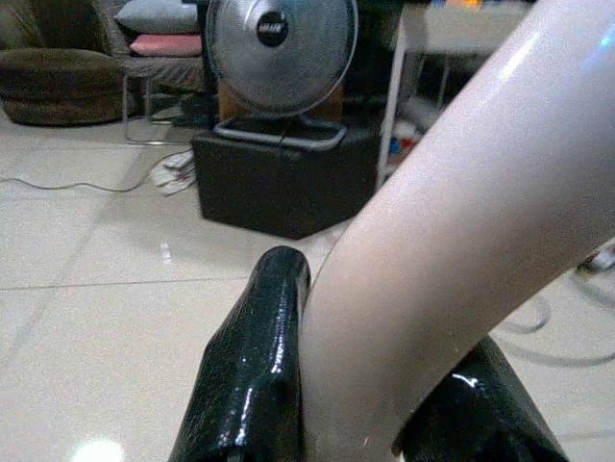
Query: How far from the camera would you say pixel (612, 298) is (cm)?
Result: It's roughly 101 cm from the lens.
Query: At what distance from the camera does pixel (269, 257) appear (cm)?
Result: Somewhere near 10 cm.
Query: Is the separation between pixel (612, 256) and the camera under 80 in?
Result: yes
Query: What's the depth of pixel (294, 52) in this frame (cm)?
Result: 99 cm from the camera.
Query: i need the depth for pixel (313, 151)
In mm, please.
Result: I'd say 1065 mm.
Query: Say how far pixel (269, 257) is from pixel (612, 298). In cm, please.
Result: I get 123 cm.
